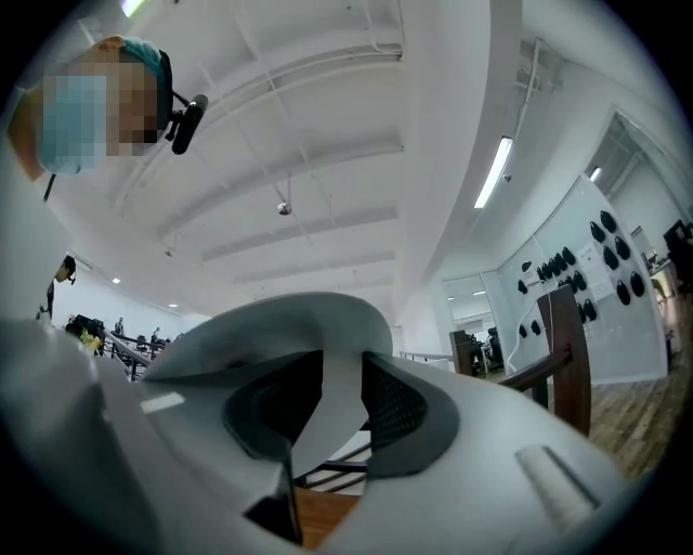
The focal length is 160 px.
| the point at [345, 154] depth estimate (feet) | 7 |
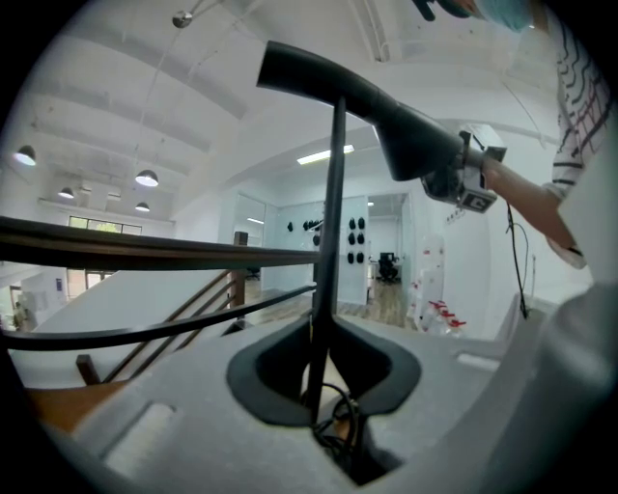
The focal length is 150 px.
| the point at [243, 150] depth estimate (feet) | 7 |
